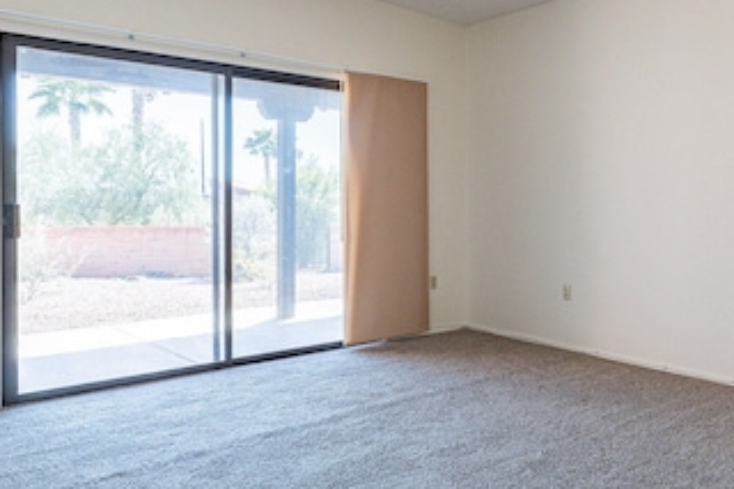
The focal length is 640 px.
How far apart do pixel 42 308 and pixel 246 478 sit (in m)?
1.91

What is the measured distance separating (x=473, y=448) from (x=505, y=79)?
10.7 ft

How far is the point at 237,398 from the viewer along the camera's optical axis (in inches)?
152

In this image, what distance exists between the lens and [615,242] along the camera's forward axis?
4.32 meters

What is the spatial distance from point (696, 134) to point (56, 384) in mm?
4120

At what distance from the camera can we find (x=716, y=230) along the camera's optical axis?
12.1 ft

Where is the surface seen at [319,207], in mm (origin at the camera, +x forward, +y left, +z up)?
(4988, 314, 297)

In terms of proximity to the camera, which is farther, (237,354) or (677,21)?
(237,354)

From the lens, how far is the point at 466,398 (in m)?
3.63

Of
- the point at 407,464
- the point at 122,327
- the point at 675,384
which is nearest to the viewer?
the point at 407,464

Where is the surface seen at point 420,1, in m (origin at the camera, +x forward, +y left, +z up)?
(4.86, -0.44, 1.91)

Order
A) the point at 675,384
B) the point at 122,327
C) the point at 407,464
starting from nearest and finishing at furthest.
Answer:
the point at 407,464, the point at 675,384, the point at 122,327

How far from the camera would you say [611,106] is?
4.26 metres

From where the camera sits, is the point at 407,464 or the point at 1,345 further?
the point at 1,345

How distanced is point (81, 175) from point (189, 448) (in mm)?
1819

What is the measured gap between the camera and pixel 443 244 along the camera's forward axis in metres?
5.49

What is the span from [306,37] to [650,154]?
2.58m

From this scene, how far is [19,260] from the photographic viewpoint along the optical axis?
388 centimetres

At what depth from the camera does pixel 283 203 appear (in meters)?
4.81

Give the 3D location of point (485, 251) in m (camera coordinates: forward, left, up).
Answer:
(5.44, -1.05, -0.05)

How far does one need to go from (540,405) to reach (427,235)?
6.99 feet

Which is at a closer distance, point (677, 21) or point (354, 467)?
point (354, 467)

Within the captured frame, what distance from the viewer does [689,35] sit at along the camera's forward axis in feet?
12.2
